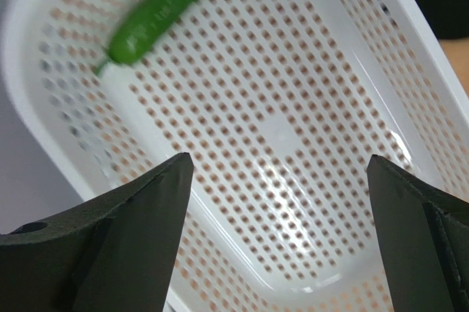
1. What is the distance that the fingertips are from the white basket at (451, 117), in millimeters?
148
